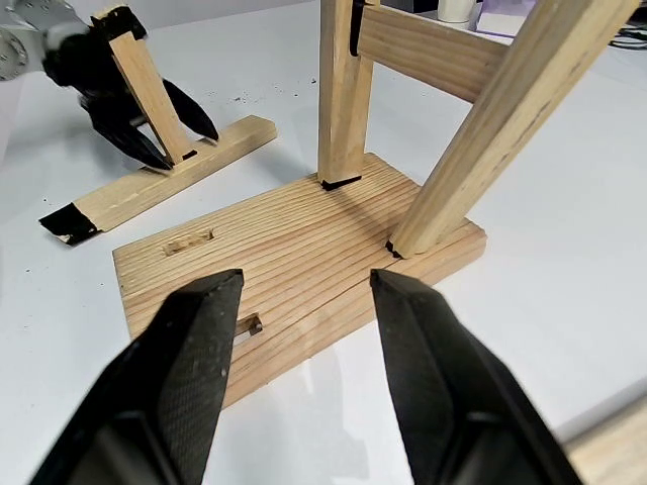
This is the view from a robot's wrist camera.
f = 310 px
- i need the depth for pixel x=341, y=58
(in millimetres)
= 183
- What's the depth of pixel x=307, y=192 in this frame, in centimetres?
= 23.8
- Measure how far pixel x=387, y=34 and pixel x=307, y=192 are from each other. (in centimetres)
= 11.1
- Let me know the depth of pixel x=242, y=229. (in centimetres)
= 21.5
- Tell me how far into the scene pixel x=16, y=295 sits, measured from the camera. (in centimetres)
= 21.4
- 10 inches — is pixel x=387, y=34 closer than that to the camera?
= Yes
